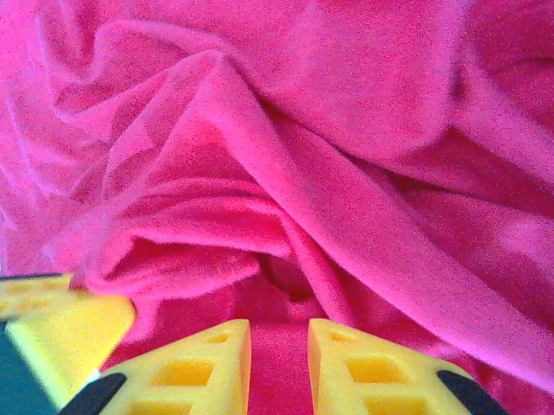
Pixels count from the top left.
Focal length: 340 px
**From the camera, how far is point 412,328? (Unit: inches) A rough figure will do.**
5 in.

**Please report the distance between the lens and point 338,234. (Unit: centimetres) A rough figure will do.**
12 cm.

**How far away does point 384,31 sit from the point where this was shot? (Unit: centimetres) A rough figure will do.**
14 cm.

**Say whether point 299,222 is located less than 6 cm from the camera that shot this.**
Nope.

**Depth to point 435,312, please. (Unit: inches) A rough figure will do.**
4 in.

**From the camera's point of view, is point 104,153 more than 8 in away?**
Yep.

